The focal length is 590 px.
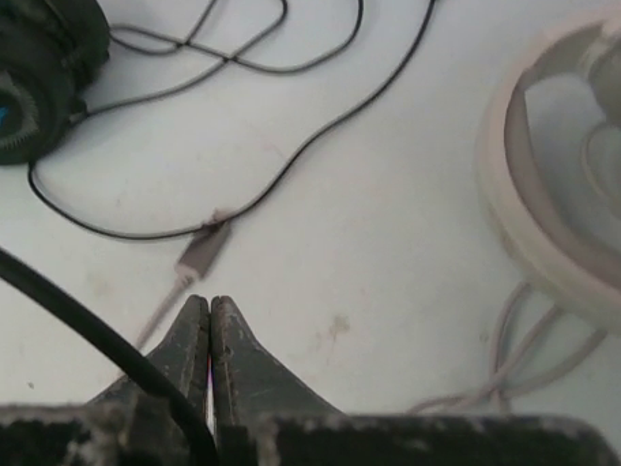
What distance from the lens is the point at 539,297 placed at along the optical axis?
317mm

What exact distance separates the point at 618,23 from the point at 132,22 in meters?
0.361

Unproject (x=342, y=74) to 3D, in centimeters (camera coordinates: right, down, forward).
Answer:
(2.1, -11.2, 42.5)

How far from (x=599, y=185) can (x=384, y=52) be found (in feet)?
0.559

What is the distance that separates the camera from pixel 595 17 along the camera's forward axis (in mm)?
319

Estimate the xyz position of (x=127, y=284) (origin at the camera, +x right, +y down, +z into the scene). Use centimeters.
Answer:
(-11.1, 3.1, 34.1)

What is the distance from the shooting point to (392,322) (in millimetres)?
316

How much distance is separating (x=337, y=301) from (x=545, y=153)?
0.508ft

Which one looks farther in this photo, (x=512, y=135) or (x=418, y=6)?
(x=418, y=6)

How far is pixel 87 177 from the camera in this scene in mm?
393

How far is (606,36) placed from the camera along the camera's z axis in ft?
0.991

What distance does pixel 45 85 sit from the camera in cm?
35.8

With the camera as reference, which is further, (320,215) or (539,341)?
(320,215)

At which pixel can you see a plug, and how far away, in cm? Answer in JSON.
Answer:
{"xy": [202, 252], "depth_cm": 34.5}

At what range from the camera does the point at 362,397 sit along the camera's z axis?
295 millimetres

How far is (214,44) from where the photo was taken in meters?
0.459

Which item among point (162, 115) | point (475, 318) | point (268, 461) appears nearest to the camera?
point (268, 461)

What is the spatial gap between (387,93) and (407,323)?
0.559ft
